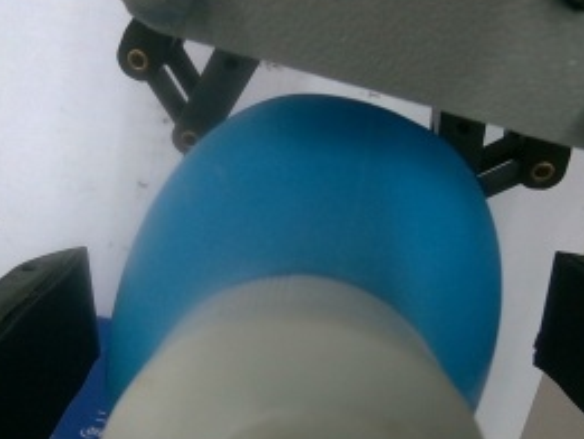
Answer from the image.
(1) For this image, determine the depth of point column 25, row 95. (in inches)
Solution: It's roughly 12.8 in from the lens.
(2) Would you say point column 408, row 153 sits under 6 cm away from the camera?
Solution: Nope
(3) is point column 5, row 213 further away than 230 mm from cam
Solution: Yep
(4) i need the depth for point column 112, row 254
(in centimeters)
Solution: Roughly 34.5 cm.
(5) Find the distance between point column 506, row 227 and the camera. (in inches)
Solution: Its depth is about 13.3 in.
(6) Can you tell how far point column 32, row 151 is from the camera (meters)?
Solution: It's about 0.332 m away.
